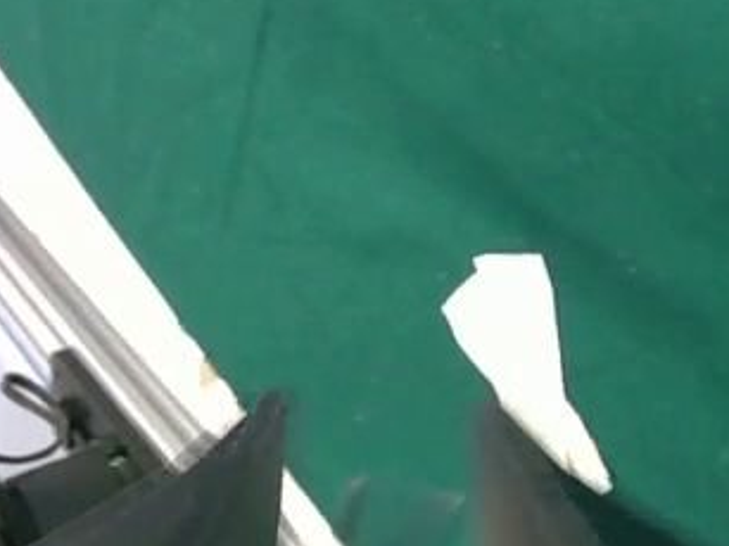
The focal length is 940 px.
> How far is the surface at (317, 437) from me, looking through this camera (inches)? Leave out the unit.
14.1
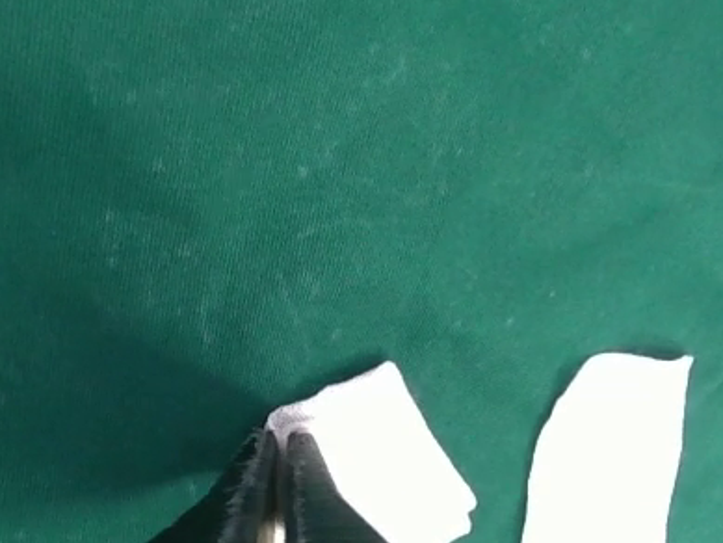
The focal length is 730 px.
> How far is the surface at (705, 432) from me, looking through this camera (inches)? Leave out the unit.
8.5
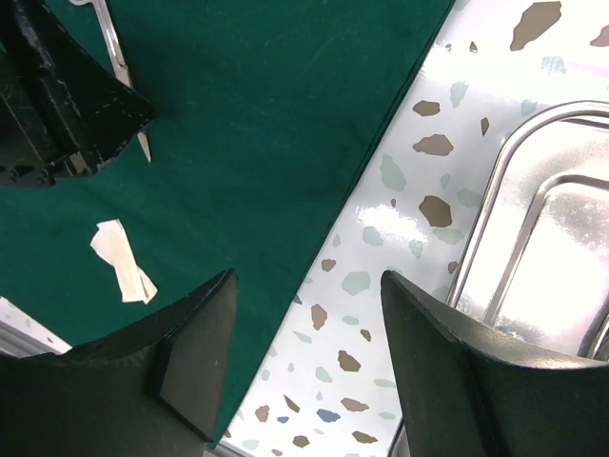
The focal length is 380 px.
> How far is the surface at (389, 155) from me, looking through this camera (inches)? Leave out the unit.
8.5
